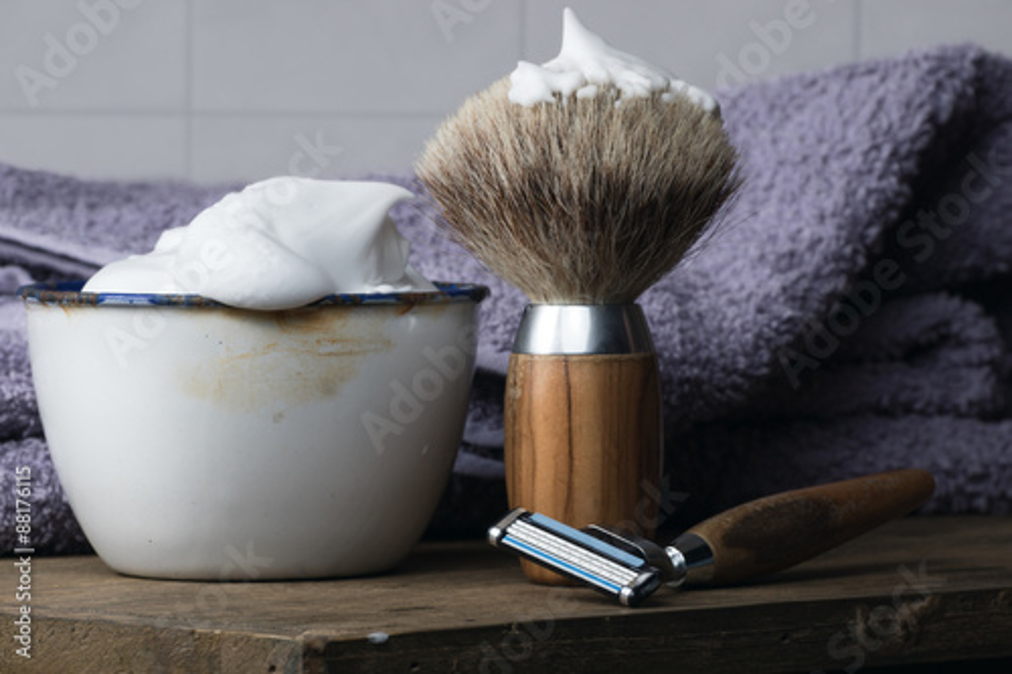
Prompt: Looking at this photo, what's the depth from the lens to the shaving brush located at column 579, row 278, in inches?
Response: 18.8 inches

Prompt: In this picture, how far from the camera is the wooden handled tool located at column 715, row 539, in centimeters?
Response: 46.6 centimeters

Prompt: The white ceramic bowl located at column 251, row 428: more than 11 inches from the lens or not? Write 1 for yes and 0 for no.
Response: 1

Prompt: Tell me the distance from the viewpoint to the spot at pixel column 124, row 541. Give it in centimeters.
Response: 48.4 centimeters

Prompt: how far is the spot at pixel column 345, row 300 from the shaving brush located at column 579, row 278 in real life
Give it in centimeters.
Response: 5.3 centimeters

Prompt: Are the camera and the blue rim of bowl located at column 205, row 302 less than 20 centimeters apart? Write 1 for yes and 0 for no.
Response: 0

